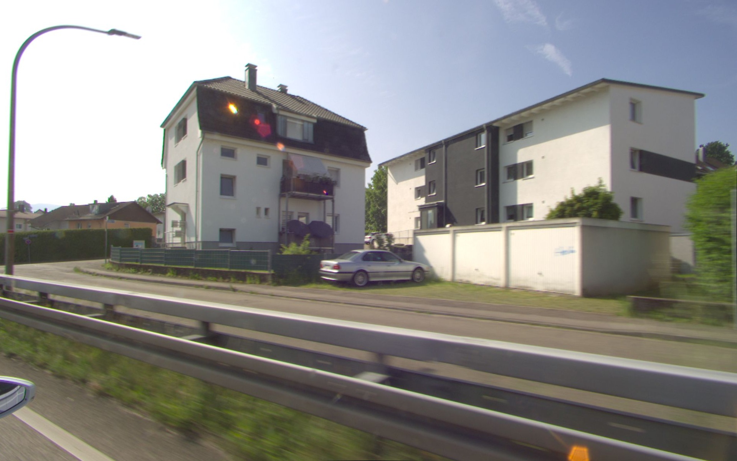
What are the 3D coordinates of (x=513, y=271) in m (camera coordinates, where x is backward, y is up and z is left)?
(-14.20, -1.21, -5.45)

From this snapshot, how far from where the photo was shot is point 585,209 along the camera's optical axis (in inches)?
728

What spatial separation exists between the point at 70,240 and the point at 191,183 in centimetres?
2294

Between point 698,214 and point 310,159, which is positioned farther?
point 310,159

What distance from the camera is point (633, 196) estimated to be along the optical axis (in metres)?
22.1

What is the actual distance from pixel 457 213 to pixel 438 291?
17754 millimetres

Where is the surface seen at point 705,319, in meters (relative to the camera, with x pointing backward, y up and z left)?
(-8.55, -1.77, -7.64)

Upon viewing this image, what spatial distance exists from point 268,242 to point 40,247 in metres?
29.2

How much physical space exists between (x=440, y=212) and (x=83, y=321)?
29.3m

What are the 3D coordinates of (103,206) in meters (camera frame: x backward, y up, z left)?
(-58.32, 4.68, 41.16)

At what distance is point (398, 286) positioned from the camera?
1529 cm

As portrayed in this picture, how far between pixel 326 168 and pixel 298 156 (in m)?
2.08

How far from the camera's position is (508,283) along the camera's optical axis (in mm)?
14374

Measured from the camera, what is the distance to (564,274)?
12.5 meters

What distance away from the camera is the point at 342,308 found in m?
10.7

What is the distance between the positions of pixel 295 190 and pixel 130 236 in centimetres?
2545

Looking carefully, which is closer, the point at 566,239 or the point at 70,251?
the point at 566,239

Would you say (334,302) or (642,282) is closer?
(334,302)

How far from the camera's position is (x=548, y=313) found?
32.0 feet

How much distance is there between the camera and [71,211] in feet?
201

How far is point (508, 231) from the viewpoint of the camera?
14406 millimetres

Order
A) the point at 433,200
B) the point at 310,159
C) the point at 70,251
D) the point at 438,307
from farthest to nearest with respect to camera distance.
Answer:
the point at 70,251, the point at 433,200, the point at 310,159, the point at 438,307

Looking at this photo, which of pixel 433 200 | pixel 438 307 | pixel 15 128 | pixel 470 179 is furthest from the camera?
pixel 433 200
